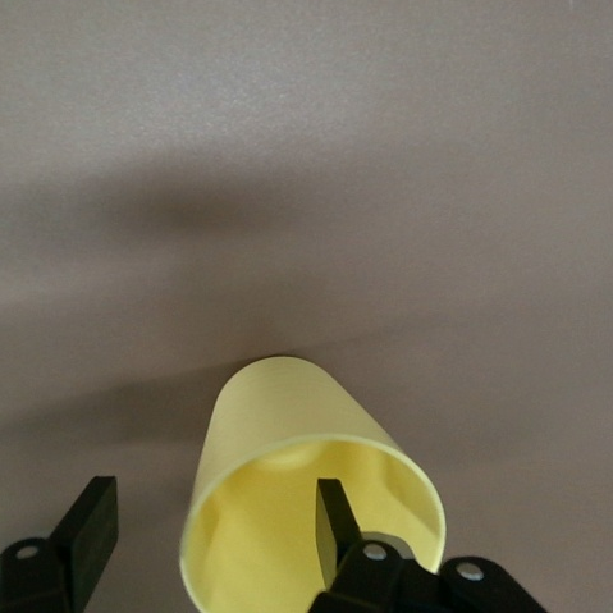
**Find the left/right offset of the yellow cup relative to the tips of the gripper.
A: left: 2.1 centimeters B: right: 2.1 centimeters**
B

